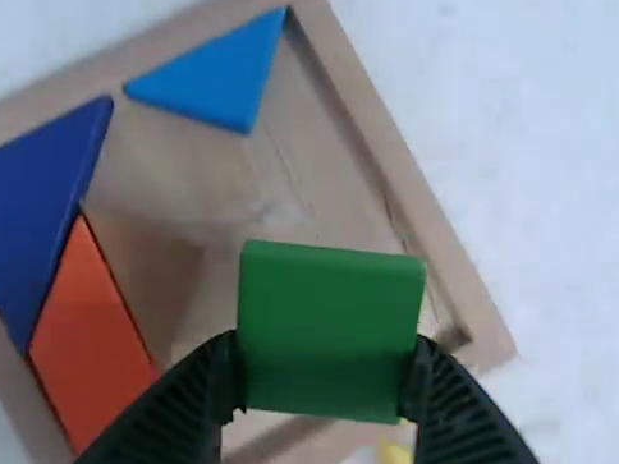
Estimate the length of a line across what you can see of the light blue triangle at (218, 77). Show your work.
Real size: about 2.6 cm
Edges: (202, 44), (247, 133)
Size in pixels = sqrt((247 - 202)^2 + (133 - 44)^2) = 100 px
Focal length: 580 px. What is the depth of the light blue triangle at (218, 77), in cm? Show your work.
Depth = focal length * real size / size in pixels = 580 * 2.6 / 100 = 15.1 cm
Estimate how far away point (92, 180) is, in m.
0.154
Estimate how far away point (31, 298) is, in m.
0.147
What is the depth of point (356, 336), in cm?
11.7
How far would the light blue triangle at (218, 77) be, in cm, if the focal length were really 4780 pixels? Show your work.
Depth = focal length * real size / size in pixels = 4780 * 2.6 / 100 = 124.3 cm
